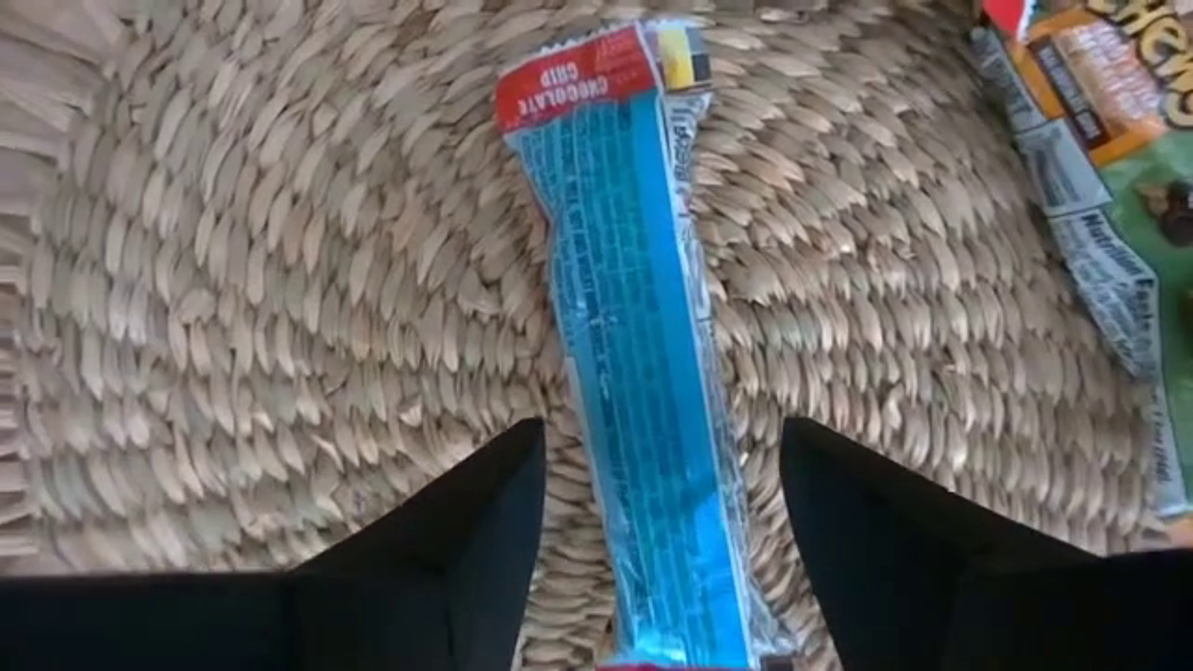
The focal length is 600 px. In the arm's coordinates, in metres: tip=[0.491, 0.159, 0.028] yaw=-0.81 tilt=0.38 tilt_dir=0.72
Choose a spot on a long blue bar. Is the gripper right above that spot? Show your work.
Long blue bar: pixel (634, 336)
Going straight down, the gripper lands at: (668, 438)
Gap right in the picture ~ -0.006 m
Gap up in the picture ~ 0.018 m
Picture right, in the arm's axes = (cos(yaw), sin(yaw)) = (cos(-0.81), sin(-0.81)) = (0.689, -0.724)
Picture up, in the arm's axes = (-sin(yaw), cos(yaw)) = (0.724, 0.689)
Move = gap right * picture right + gap up * picture up = -0.006 * (0.689, -0.724) + 0.018 * (0.724, 0.689) = (0.009, 0.017) m
Target = tip + move = (0.491, 0.159) + (0.009, 0.017) = (0.500, 0.176) m
Length of the move = sqrt(0.009**2 + 0.017**2) = 0.019 m
Lined up (within 0.02 m)? 0.019 < 0.02, so yes
